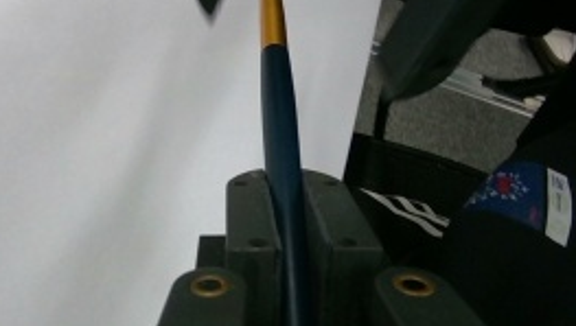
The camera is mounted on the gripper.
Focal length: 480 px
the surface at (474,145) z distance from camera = 107cm.
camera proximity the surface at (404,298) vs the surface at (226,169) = The surface at (404,298).
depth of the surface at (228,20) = 25cm.
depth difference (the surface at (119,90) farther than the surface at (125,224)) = 3cm.
